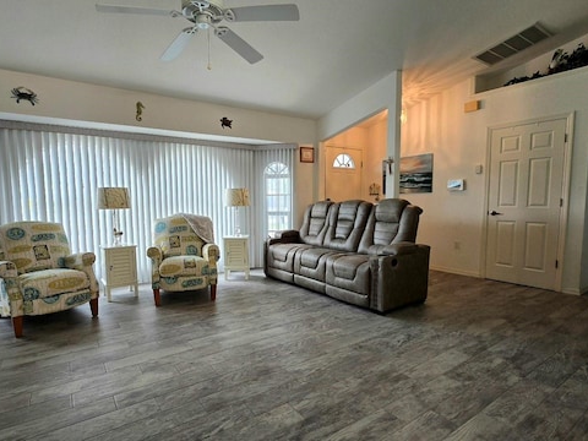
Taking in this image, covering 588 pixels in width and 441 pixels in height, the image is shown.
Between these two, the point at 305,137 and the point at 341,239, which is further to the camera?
the point at 305,137

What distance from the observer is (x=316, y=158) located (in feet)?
18.8

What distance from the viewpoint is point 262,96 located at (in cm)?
455

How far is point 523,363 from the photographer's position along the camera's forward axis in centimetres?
246

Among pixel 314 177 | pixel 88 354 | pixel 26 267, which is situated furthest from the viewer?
pixel 314 177

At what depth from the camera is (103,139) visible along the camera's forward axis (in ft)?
13.7

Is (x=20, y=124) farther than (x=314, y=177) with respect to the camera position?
No

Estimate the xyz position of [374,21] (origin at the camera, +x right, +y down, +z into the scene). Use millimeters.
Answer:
(763, -1930, 3190)

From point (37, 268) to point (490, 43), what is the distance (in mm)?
5705

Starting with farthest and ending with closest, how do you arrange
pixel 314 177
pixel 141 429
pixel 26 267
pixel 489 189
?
pixel 314 177 → pixel 489 189 → pixel 26 267 → pixel 141 429

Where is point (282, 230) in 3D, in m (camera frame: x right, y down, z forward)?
(-0.21, 0.17, 5.38)

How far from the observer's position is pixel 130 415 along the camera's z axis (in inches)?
69.0

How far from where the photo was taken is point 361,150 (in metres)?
6.84

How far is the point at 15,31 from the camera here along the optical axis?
2646 millimetres

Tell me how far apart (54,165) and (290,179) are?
134 inches

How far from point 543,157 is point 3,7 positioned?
19.2 feet

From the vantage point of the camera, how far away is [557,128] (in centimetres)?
421

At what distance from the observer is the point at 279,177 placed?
18.4 feet

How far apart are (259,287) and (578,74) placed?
15.1 ft

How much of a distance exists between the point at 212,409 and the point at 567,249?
14.9ft

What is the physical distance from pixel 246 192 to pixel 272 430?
11.8ft

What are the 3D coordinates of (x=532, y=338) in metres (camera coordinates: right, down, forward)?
(1.99, 0.99, 2.87)

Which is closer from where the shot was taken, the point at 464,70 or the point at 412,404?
the point at 412,404
